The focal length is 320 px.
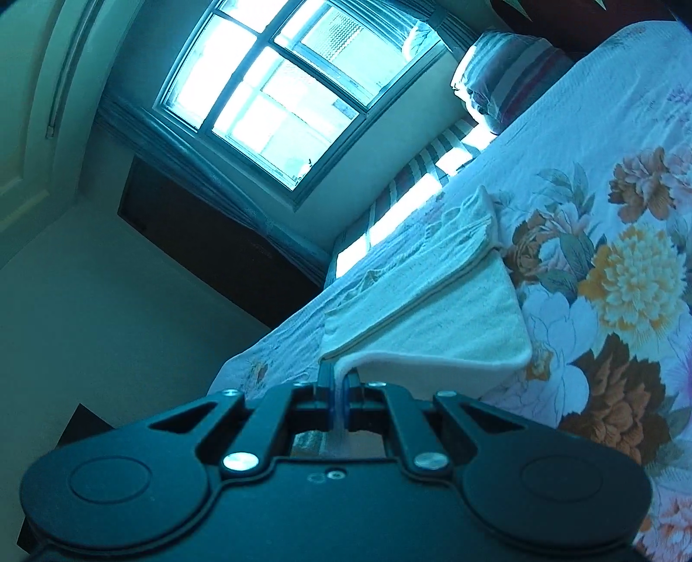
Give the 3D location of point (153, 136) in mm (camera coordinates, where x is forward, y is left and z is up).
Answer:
(1905, 1375, 1192)

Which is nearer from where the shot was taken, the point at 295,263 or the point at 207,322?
the point at 295,263

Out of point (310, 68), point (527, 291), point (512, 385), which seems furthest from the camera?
point (310, 68)

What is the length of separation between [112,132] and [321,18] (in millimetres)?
1809

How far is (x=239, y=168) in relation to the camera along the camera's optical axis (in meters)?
2.150

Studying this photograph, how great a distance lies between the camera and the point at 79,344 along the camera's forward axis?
1923 mm

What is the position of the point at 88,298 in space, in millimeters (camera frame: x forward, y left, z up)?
(2127, 2100, -20)

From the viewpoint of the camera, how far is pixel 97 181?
90.39 inches

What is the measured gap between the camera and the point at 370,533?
4.1 centimetres

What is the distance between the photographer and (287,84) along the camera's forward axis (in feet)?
5.993

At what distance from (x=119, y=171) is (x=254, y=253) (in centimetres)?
150.8

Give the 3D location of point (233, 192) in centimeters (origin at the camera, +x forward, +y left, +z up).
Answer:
(213.6, 74.5, 74.0)

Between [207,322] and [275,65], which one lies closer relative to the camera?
[275,65]

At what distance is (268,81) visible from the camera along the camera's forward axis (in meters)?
1.818

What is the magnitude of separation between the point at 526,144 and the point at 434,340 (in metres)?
0.363

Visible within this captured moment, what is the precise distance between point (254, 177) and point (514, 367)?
230.1 centimetres

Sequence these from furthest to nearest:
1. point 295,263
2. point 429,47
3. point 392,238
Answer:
point 295,263 → point 429,47 → point 392,238

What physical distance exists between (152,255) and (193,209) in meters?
0.741

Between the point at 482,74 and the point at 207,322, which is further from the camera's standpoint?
the point at 207,322

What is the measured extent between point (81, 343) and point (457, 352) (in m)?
2.708

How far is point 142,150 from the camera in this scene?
6.375 feet

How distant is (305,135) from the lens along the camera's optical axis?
206.7cm

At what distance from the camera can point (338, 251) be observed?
2.115 meters
